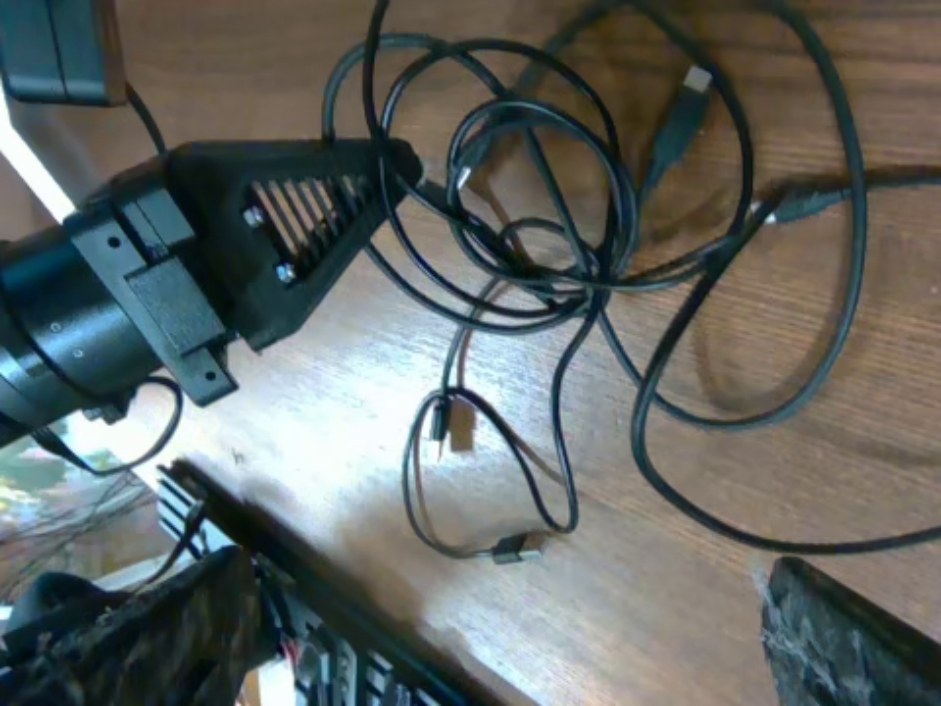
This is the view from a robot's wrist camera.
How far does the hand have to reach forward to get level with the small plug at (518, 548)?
Roughly 176 millimeters.
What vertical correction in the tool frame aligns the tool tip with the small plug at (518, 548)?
150 millimeters down.
